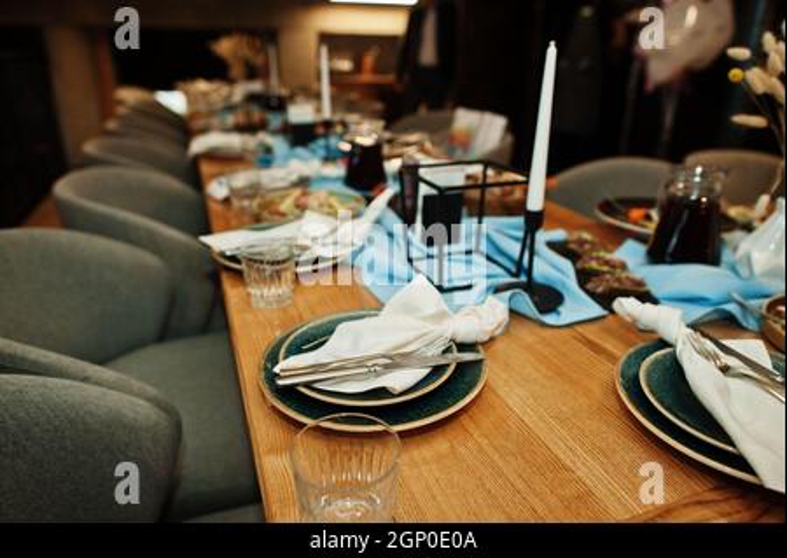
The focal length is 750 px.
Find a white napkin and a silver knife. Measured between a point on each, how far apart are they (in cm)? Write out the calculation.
White napkin: at (406, 334), depth ≈ 90.2 cm
Silver knife: at (376, 368), depth ≈ 86.5 cm
Offset in the image plane ≈ 5.0 cm
Depth offset = 90.2 - 86.5 = 3.7 cm
Total distance = sqrt(offset in the image plane^2 + depth offset^2) = sqrt(5.0^2 + 3.7^2) = 6.2 cm
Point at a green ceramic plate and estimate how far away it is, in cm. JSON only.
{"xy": [389, 415], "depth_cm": 83.3}
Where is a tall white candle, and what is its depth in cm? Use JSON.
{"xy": [543, 133], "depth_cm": 97.7}
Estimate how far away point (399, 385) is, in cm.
84.4
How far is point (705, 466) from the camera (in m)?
0.777
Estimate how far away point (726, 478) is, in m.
0.764
